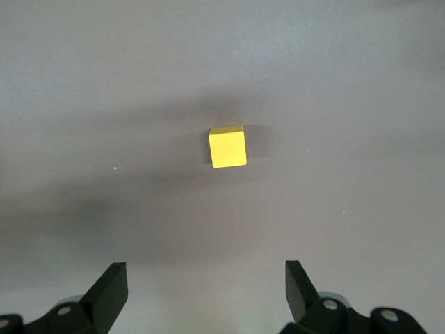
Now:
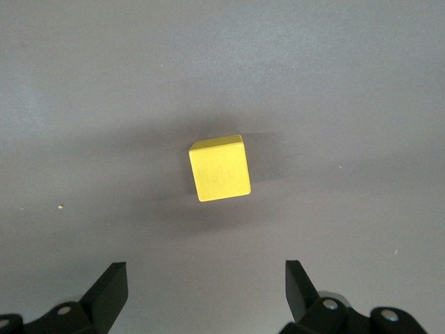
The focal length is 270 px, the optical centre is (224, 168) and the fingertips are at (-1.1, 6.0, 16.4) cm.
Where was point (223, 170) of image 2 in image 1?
[229, 148]
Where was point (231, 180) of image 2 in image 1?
[234, 155]
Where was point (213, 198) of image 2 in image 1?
[222, 166]
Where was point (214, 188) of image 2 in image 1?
[223, 160]
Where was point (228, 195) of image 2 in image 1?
[232, 164]
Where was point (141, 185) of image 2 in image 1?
[173, 155]
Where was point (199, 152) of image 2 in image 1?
[215, 136]
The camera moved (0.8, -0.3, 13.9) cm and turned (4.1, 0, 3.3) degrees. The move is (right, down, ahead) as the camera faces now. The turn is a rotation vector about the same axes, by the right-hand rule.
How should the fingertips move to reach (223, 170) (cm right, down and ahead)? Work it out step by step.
Same point in image 1: (229, 148)
Lens distortion: small
With the camera's turn undone = (229, 148) rotated by (-4.1, 0, -3.3) degrees = (228, 167)
Parallax in x = 228 - 223 = 5 px, too small to triangulate
Depth by eye ~ 24.7 cm
Right of the camera = (x - centre x) * depth / focal length = (223 - 224) * 24.7 / 270 = -0.1 cm
Down from the camera = (y - centre y) * depth / focal length = (170 - 168) * 24.7 / 270 = 0.2 cm
Offset = (right, down, depth) - fingertips = (-0.1, 0.2, 24.7) - (-1.1, 6.0, 16.4) = (1.0, -5.8, 8.3) cm
Between the fingers? no
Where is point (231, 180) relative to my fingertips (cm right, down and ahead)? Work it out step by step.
Same point in image 1: (234, 155)
Lens distortion: small
With the camera's turn undone = (234, 155) rotated by (-4.1, 0, -3.3) degrees = (234, 174)
Parallax in y = 174 - 180 = -6 px, too small to triangulate
Depth by eye ~ 24.9 cm
Right of the camera = (x - centre x) * depth / focal length = (231 - 224) * 24.9 / 270 = 0.6 cm
Down from the camera = (y - centre y) * depth / focal length = (180 - 168) * 24.9 / 270 = 1.1 cm
Offset = (right, down, depth) - fingertips = (0.6, 1.1, 24.9) - (-1.1, 6.0, 16.4) = (1.7, -4.9, 8.5) cm
Between the fingers? no
